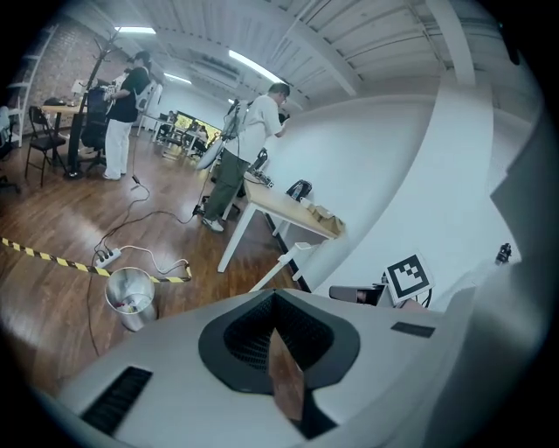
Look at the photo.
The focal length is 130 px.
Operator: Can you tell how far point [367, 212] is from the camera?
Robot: approx. 112.1 cm
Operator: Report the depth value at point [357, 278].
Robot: approx. 82.1 cm
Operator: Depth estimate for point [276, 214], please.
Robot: approx. 95.1 cm
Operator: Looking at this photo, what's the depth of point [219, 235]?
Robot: approx. 150.4 cm
